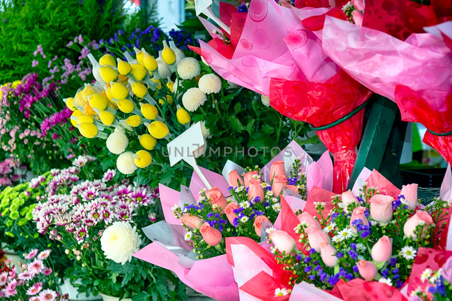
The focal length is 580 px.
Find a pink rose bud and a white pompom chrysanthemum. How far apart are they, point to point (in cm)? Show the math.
Pink rose bud: pixel (416, 221), depth ≈ 91.8 cm
White pompom chrysanthemum: pixel (120, 242), depth ≈ 144.8 cm
Difference across the image ≈ 57.2 cm
Depth difference = 144.8 − 91.8 = 53.0 cm
Straight-line distance = √(difference across the image² + depth difference²) = √(57.2² + 53.0²) = 78.0 cm
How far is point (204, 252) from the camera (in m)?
1.137
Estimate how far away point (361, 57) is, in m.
0.926
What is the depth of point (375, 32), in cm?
89.5
